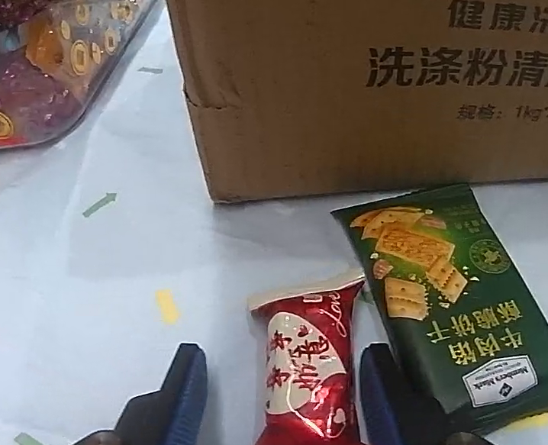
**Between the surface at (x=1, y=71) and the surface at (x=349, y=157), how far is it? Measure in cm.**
Estimated: 15.8cm.

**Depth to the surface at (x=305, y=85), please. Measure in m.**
Looks like 0.129m.

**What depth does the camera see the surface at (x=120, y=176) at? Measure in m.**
The camera is 0.187m from the surface at (x=120, y=176).

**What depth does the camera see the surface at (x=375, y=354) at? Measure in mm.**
Its depth is about 111mm.

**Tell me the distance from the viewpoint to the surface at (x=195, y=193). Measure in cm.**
Its depth is about 17.5cm.

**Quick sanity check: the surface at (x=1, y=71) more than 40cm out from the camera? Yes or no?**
no

